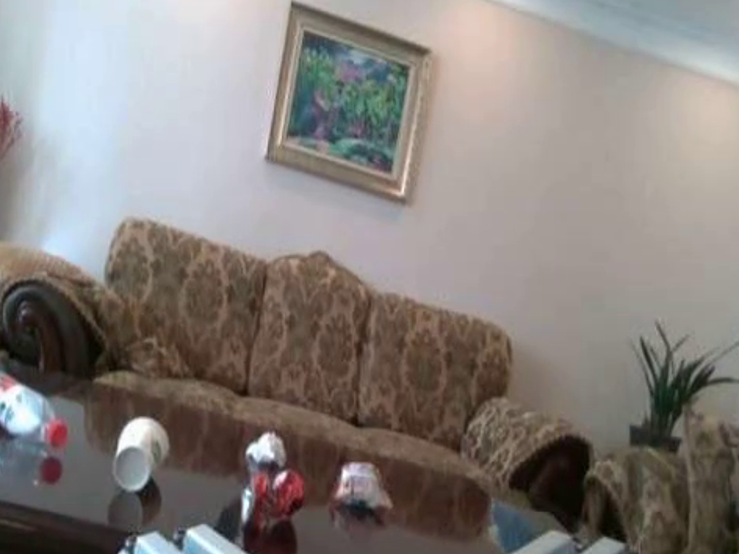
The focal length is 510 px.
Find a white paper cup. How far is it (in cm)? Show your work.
Position in the image: (143, 446)
Endpoints: (118, 444), (158, 464)
Size in the image = √((158 - 118)² + (464 - 444)²) = 45 px
Physical size ≈ 6.8 cm
Distance from the camera = focal length × physical size / size in the image = 510 × 6.8 / 45 = 77.1 cm
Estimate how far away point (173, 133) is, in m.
2.864
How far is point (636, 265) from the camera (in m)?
3.120
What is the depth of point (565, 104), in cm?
305.3
